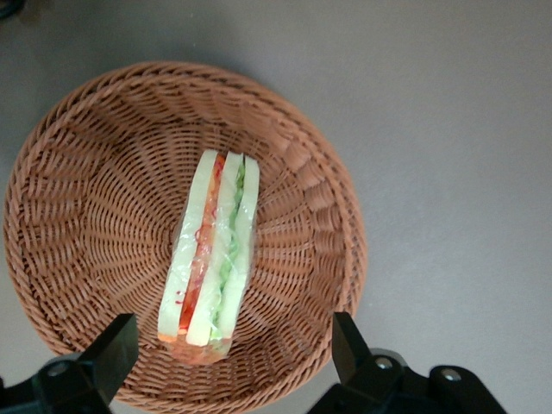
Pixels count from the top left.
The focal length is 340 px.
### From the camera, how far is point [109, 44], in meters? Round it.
0.29 m.

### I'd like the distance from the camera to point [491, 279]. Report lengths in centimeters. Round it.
30 cm.

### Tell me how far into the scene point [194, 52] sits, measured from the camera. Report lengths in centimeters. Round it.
28 cm.

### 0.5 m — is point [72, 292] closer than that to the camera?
Yes.

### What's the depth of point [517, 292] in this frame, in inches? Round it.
12 in.

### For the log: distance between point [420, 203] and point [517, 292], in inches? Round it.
5 in.

